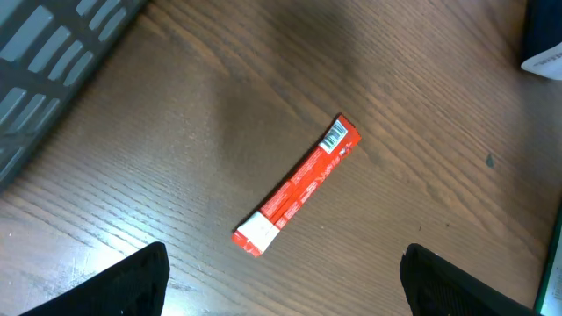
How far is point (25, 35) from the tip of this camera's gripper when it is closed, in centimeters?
13.7

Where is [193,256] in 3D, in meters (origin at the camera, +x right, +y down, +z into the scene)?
(-0.079, 0.087, 0.250)

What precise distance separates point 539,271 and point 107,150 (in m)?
0.516

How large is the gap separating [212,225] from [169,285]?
62 millimetres

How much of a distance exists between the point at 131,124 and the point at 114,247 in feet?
0.336

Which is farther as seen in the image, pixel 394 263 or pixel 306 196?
pixel 394 263

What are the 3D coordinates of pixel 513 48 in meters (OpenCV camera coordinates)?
(0.283, -0.135, 0.347)

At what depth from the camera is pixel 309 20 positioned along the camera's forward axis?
0.905ft

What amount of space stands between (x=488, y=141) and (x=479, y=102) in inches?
1.93

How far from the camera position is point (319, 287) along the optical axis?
0.928ft

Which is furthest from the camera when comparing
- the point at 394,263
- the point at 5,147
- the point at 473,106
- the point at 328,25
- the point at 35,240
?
the point at 473,106

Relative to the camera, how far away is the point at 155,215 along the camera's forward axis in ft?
0.793

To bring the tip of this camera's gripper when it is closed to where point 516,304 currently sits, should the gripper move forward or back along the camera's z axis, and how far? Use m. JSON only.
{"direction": "back", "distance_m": 0.036}

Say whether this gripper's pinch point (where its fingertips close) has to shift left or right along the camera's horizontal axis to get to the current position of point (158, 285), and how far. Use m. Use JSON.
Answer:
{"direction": "left", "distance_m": 0.041}

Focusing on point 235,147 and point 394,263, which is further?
point 394,263

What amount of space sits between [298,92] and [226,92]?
6.7cm

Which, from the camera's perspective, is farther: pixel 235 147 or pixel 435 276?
pixel 235 147

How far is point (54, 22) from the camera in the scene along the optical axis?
12.8 centimetres

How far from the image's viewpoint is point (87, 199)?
0.228 m

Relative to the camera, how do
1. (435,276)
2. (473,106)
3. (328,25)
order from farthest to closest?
(473,106), (328,25), (435,276)

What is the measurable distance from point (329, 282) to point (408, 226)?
0.347ft

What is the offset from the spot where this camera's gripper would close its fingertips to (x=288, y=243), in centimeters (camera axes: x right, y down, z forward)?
(0.6, 4.8, 17.8)

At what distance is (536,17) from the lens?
342 mm

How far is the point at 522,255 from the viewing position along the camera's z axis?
0.357m

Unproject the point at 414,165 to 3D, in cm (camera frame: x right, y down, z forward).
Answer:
(14.3, 0.8, 31.1)

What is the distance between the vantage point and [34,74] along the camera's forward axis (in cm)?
13.8

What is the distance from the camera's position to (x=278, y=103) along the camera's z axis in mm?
269
